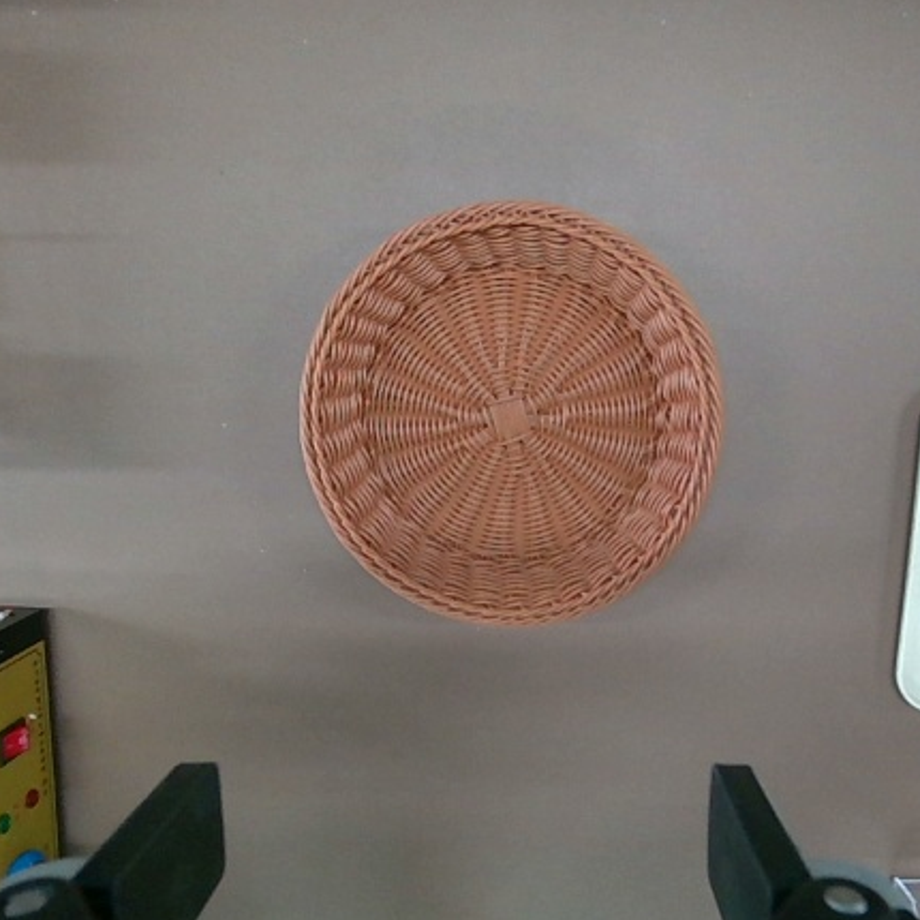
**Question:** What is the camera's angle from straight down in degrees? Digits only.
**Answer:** 8

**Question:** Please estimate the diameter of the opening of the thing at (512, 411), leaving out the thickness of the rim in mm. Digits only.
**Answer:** 275

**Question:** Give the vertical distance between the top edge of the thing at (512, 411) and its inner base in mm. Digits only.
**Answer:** 44

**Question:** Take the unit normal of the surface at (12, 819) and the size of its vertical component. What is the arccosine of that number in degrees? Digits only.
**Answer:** 88

